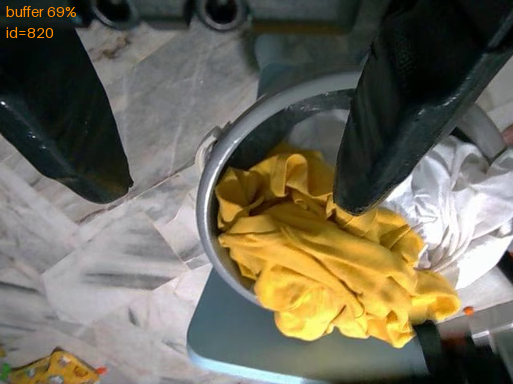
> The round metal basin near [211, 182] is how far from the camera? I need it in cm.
33.0
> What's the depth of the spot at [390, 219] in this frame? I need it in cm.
31.7
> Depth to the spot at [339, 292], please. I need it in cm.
32.9
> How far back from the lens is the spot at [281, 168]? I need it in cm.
31.8
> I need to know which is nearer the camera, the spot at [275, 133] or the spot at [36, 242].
spot at [275, 133]
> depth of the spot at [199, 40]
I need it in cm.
79.4
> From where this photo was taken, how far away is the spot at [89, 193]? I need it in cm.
8.8
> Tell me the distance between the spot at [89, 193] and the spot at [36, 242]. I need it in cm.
128.4
